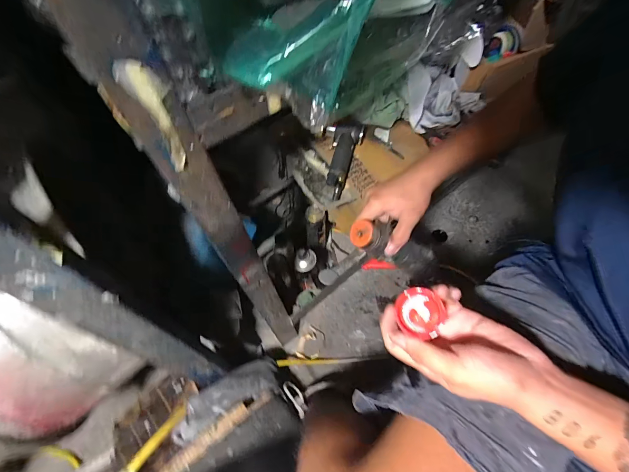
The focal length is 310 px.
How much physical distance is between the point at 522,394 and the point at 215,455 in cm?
49.4

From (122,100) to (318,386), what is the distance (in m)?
0.608

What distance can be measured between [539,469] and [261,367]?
497mm

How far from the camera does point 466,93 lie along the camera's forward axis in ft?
2.299

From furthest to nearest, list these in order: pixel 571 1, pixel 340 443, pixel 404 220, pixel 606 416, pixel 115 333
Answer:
1. pixel 571 1
2. pixel 404 220
3. pixel 115 333
4. pixel 340 443
5. pixel 606 416

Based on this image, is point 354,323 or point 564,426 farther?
point 354,323

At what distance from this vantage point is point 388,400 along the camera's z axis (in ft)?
1.061

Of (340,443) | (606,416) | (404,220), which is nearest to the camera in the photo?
(606,416)

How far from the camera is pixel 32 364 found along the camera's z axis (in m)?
0.403

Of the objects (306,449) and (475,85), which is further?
(475,85)

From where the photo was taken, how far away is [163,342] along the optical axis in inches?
16.64

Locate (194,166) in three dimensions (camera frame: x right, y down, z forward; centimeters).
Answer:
(-12.0, -7.0, 31.9)

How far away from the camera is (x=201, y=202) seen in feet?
1.156

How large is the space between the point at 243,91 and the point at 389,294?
69.9 cm

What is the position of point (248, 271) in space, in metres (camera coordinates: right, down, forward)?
(-0.104, 0.055, 0.497)

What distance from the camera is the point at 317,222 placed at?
810 millimetres

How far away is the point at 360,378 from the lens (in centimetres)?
71.9

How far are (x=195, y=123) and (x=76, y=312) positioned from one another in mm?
218

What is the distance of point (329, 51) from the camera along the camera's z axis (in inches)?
10.57

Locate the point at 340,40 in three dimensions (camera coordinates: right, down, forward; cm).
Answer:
(2.2, -16.2, 26.0)

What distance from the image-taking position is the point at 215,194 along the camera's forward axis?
35.8 centimetres

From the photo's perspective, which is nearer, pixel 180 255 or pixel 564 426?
pixel 564 426

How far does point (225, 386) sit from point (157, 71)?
52.5 centimetres
